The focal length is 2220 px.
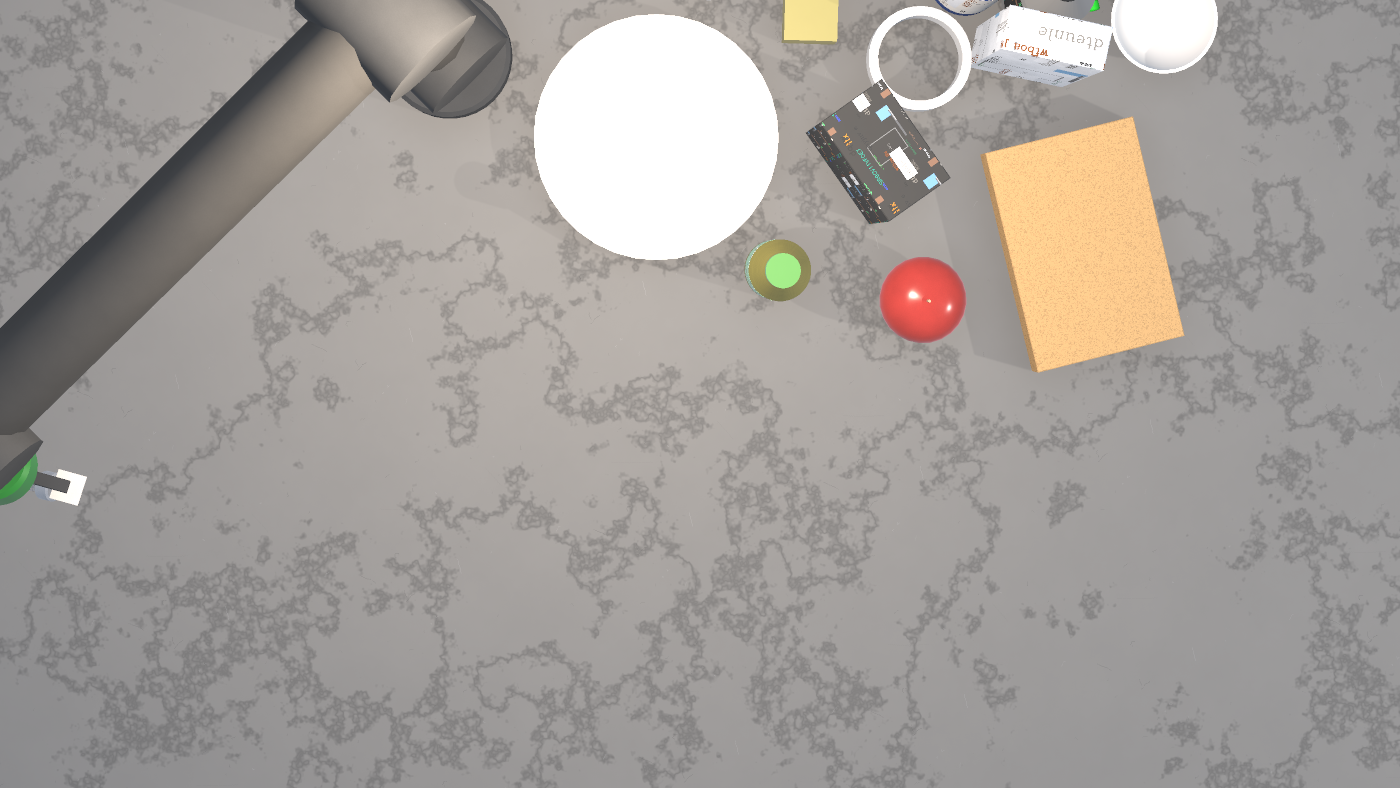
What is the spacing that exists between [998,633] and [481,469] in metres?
0.500

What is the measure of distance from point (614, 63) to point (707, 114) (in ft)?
0.313

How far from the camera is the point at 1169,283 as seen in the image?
2.005 metres

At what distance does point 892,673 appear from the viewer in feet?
6.735

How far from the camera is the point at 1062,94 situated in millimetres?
2024

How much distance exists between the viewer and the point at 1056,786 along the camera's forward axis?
2064 mm

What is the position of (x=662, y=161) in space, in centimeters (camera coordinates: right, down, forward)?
(-3.4, -21.1, 201.3)

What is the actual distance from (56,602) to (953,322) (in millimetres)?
852

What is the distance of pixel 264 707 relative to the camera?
6.687 feet

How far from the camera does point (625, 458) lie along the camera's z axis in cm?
203.3

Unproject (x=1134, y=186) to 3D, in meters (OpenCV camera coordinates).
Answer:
(0.391, -0.187, 1.998)

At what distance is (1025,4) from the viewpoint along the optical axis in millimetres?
1909

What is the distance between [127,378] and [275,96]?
551 mm

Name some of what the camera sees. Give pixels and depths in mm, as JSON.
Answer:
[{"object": "plate", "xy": [656, 137], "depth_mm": 2011}]

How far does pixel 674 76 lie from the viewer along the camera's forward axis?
79.07 inches
